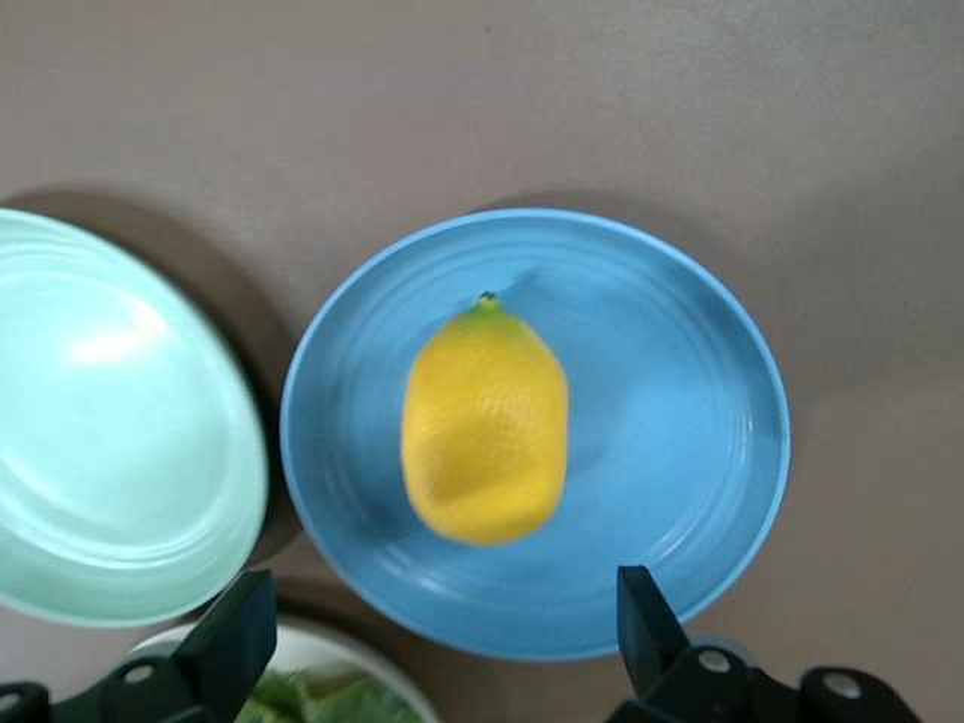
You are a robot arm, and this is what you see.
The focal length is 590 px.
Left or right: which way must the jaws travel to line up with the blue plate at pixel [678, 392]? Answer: I'm going with right.
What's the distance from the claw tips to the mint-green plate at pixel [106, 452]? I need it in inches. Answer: The gap is 7.8 inches.
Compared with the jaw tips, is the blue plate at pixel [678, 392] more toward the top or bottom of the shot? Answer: The blue plate at pixel [678, 392] is nearer the top of the shot than the jaw tips.
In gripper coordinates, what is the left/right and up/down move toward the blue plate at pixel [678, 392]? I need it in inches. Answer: Move 3.4 inches right and 1.6 inches up.
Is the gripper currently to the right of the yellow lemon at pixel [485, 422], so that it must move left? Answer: no
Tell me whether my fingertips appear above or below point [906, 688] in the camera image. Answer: The fingertips appear above point [906, 688] in the camera image.
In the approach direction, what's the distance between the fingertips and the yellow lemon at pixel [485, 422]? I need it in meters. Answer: It's 0.031 meters.
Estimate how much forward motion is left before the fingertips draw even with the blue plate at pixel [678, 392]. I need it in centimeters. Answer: Around 6.7 centimeters forward.
